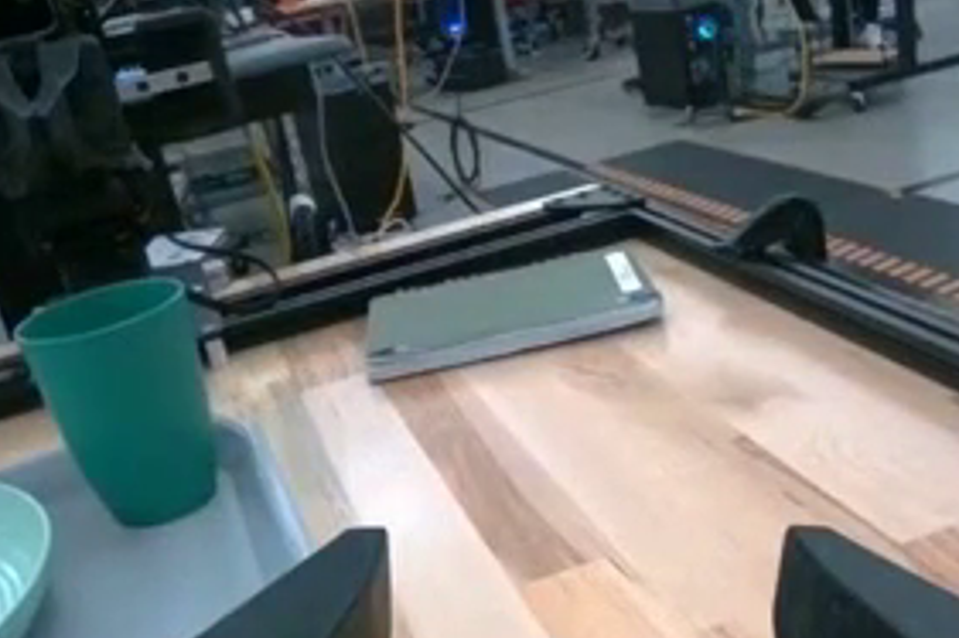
Prompt: If arms enter from the left and right edges of the photo and the nearer arm always does the grasp, should the left arm take the cup?
Response: yes

Prompt: If the robot kept only the left half of the image, would the cup still be visible?
Response: yes

